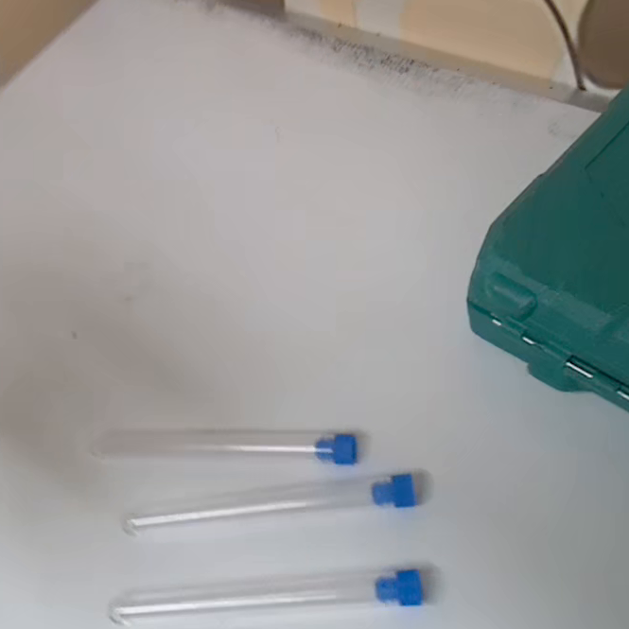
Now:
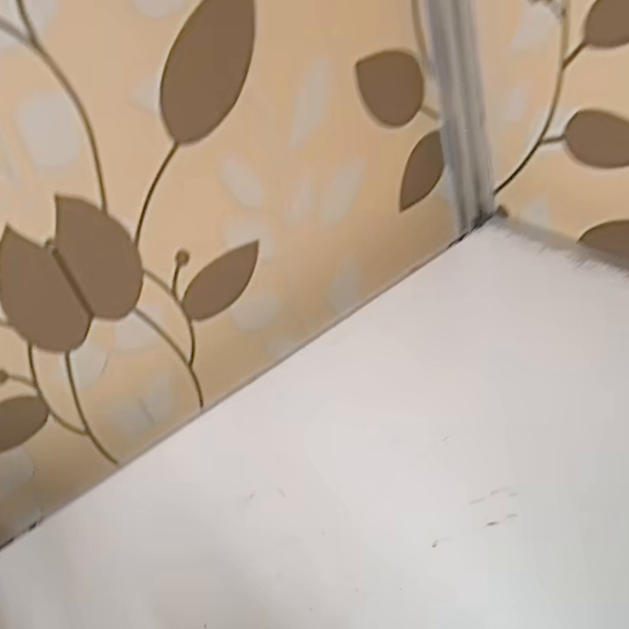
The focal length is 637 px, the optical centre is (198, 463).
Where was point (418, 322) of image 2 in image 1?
[54, 98]
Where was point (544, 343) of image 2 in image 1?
[173, 102]
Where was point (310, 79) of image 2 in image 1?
out of view
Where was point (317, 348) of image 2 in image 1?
out of view
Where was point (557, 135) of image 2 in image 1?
out of view
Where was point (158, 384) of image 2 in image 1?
out of view
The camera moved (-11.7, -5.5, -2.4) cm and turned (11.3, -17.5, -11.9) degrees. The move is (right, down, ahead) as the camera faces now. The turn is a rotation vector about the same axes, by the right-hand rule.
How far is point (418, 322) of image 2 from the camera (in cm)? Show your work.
Same point in image 1: (54, 98)
Lens distortion: small, but non-square pixels can throw off triangulation
Depth ≈ 65.5 cm
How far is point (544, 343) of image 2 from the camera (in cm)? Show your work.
Same point in image 1: (173, 102)
Lens distortion: small, but non-square pixels can throw off triangulation
Depth ≈ 56.9 cm
